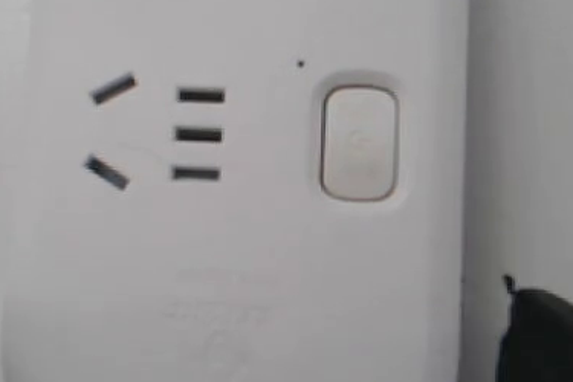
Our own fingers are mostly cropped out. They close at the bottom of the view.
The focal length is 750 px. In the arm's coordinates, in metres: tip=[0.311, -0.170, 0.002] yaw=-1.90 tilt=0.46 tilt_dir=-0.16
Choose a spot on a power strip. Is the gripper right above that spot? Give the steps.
Power strip: at (234, 294)
Going straight down, the gripper lands at: (233, 376)
Error right in the picture ≈ 0.001 m
Error up in the picture ≈ 0.014 m
Picture right, in the arm's axes = (cos(yaw), sin(yaw)) = (cos(-1.90), sin(-1.90)) = (-0.323, -0.946)
Picture up, in the arm's axes = (-sin(yaw), cos(yaw)) = (0.946, -0.323)
Move = error right · picture right + error up · picture up = 0.001 · (-0.323, -0.946) + 0.014 · (0.946, -0.323) = (0.013, -0.005) m
New position = tip + move = (0.311, -0.170) + (0.013, -0.005) = (0.324, -0.175) m
Distance to move = √(0.013² + (-0.005)²) = 0.014 m
Lined up (within 0.02 m)? 0.014 < 0.02, so yes
